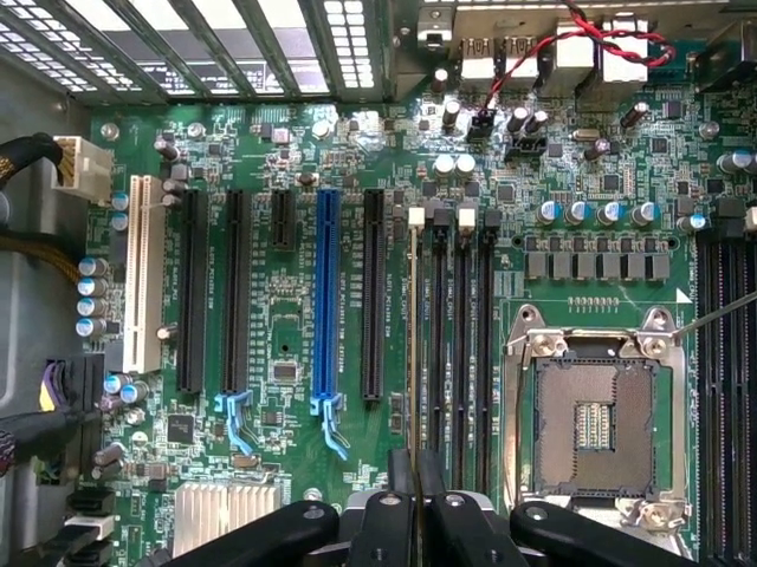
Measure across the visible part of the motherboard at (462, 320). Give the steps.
Physical span: about 27.1 cm
Opposite edges: (79, 326), (694, 317)
Span in pixels = sqrt((694 - 79)^2 + (326 - 317)^2) = 615 px
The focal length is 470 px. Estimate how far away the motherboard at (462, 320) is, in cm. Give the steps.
Distance from the camera = focal length * physical span / span in pixels = 470 * 27.1 / 615 = 20.7 cm
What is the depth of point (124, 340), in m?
0.200
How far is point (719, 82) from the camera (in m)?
0.195
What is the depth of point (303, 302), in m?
0.212
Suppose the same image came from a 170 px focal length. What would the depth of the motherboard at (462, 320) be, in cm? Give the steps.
Distance from the camera = focal length * physical span / span in pixels = 170 * 27.1 / 615 = 7.5 cm
